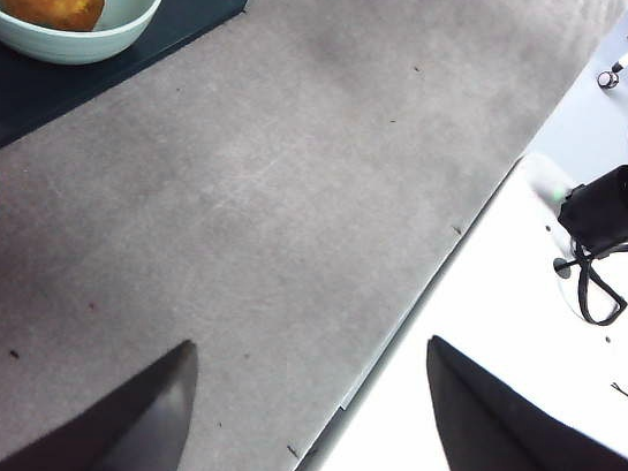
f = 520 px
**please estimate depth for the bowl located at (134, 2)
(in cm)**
The depth is 34.4 cm.

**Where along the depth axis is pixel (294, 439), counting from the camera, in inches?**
Roughly 12.2 in from the viewpoint.

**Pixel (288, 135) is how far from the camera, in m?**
Depth: 0.392 m.

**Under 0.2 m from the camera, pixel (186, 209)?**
No

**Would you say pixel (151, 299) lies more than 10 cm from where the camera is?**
Yes

